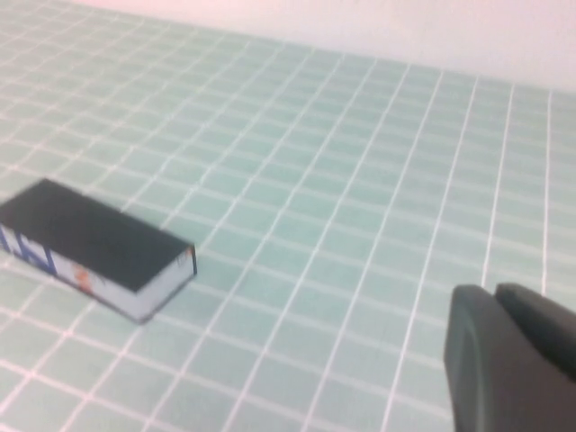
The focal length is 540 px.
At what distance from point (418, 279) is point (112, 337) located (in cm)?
25.7

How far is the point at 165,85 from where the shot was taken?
730mm

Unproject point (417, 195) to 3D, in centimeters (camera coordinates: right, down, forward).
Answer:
(14.3, -2.8, 56.7)

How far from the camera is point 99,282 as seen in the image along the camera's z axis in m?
0.417

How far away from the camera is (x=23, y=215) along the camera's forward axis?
45.7cm

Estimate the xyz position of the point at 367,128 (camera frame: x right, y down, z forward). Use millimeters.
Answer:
(108, -116, 669)

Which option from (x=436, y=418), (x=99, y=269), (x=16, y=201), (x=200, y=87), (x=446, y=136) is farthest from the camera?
(x=200, y=87)

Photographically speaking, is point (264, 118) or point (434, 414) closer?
point (434, 414)

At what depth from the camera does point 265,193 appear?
0.556 metres

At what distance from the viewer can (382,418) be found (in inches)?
14.40

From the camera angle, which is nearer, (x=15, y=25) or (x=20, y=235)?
(x=20, y=235)

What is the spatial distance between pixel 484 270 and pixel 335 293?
0.140 meters

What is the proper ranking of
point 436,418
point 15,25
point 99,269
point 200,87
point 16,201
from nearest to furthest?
1. point 436,418
2. point 99,269
3. point 16,201
4. point 200,87
5. point 15,25

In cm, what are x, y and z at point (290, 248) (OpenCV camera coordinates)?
(0.9, 2.4, 49.3)

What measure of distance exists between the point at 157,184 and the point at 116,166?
0.056m

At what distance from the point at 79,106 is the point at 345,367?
1.563ft

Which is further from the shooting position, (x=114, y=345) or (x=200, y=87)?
(x=200, y=87)

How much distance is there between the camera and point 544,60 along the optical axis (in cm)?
73.7

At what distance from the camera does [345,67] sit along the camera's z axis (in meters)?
0.803

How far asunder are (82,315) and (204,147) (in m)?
0.260

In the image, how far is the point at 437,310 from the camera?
1.458 ft

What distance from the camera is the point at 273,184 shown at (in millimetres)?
568

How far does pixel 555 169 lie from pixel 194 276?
428 millimetres
